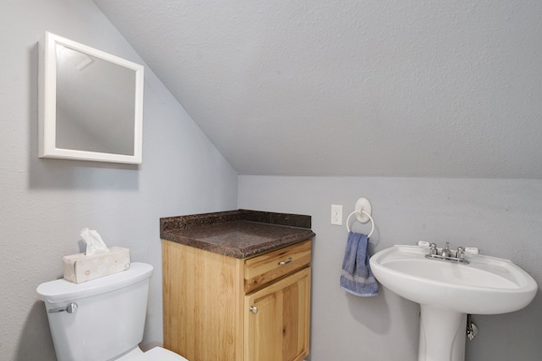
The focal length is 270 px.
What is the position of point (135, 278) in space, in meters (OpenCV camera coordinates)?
(-0.58, 0.42, 1.19)

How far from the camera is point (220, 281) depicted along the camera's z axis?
1263 millimetres

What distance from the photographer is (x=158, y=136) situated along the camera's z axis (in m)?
1.55

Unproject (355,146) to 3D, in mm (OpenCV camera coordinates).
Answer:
(434, -174, 1396)

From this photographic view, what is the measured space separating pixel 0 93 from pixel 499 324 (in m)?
2.23

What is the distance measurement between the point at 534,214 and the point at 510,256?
0.20m

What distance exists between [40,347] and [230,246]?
2.83 ft

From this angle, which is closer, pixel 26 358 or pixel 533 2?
pixel 533 2

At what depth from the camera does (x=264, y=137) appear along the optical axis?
1.61 metres

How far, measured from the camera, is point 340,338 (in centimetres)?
158

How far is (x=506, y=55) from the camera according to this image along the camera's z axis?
2.86 ft

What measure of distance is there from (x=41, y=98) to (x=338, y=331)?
1842mm

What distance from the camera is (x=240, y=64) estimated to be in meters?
1.29

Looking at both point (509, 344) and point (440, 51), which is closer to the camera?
point (440, 51)

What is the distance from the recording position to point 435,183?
132cm

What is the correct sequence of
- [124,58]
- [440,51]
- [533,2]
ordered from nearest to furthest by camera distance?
1. [533,2]
2. [440,51]
3. [124,58]

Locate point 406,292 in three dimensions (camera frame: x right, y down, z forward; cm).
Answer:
(49, 41, 97)

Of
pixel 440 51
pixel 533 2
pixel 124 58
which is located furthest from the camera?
pixel 124 58

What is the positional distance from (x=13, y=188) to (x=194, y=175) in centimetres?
84

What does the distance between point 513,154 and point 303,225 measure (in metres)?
1.09

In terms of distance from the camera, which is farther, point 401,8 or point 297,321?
point 297,321

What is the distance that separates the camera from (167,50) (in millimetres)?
1389

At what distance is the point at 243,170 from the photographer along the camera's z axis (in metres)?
2.01
